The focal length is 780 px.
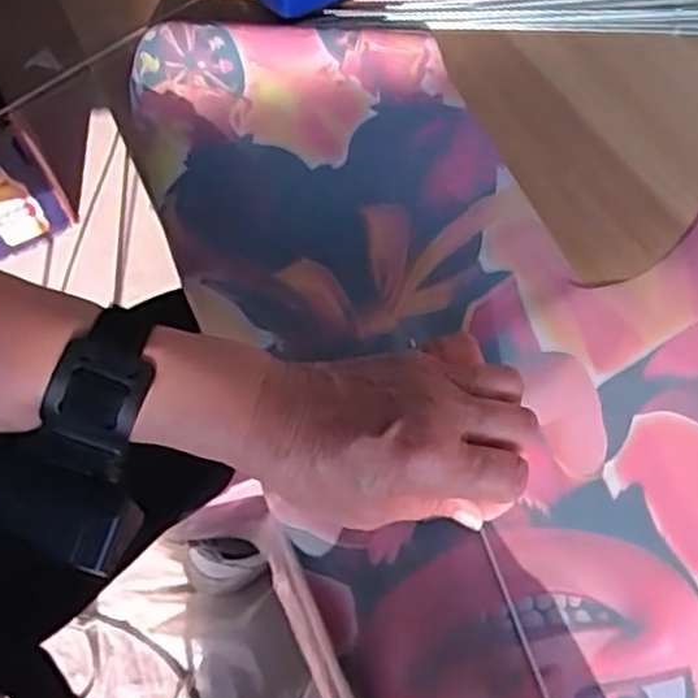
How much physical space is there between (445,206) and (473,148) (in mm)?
52

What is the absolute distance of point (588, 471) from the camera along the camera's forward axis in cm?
37.4

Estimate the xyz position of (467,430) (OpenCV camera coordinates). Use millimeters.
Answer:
(50, 34, 329)

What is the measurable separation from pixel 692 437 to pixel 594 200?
0.150m

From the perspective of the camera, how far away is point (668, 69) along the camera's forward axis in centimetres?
48.9

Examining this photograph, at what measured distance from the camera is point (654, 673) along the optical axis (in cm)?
33.2

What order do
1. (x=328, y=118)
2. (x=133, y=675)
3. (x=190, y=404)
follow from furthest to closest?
(x=133, y=675) → (x=328, y=118) → (x=190, y=404)

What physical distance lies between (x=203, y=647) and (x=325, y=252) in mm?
543

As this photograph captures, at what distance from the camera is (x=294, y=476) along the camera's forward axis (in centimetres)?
33.1

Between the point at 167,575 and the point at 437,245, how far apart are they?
585 mm

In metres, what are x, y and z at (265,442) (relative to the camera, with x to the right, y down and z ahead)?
(-0.033, 0.037, 0.327)

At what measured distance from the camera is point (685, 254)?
0.422 meters

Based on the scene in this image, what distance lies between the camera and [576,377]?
397 mm

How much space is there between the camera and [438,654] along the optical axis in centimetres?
34.4

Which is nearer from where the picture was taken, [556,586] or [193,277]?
[556,586]

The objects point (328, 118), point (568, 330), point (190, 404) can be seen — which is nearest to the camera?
point (190, 404)

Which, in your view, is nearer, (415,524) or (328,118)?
(415,524)

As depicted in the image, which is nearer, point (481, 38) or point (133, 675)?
point (481, 38)

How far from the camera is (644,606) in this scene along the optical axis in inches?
13.53

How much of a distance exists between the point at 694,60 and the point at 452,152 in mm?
186

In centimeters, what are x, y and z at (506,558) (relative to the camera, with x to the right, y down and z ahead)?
(7.1, 9.3, 35.7)

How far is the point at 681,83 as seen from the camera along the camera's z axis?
1.582 ft

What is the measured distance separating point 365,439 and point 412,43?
306 mm
